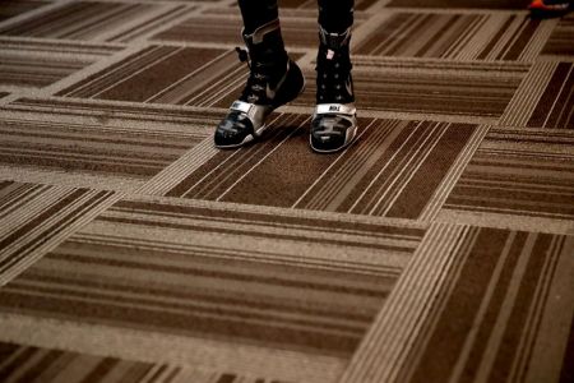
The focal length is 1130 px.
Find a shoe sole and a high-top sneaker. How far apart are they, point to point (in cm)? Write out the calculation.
Shoe sole: at (260, 129), depth ≈ 248.3 cm
High-top sneaker: at (260, 87), depth ≈ 247.0 cm
Offset in the image plane ≈ 9.1 cm
Depth offset = 248.3 − 247.0 = 1.3 cm
Distance = √(offset in the image plane² + depth offset²) = √(9.1² + 1.3²) = 9.2 cm
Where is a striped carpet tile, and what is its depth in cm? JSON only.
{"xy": [337, 179], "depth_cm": 229.4}
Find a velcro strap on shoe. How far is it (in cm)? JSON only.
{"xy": [253, 111], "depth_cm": 246.8}
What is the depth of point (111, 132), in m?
2.61
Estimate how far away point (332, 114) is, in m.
2.42
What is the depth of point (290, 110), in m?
2.66
